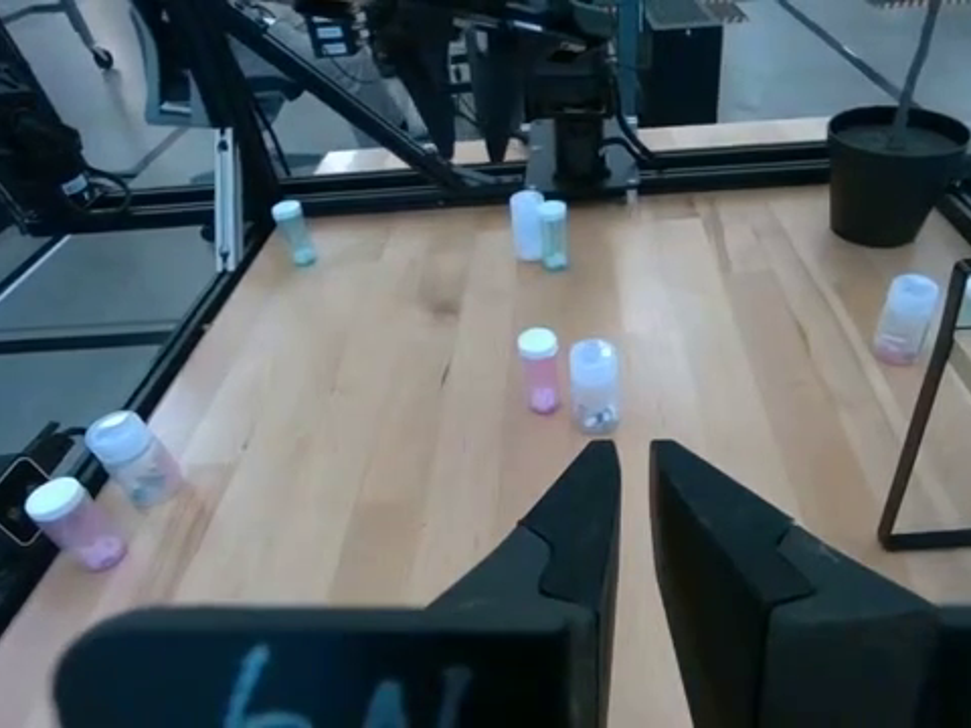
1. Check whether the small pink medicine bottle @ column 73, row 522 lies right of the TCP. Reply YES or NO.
NO
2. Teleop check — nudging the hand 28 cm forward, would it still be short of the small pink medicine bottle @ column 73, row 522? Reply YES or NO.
NO
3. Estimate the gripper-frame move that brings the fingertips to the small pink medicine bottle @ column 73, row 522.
30.1 cm to the left, 16.7 cm down and 22.2 cm forward
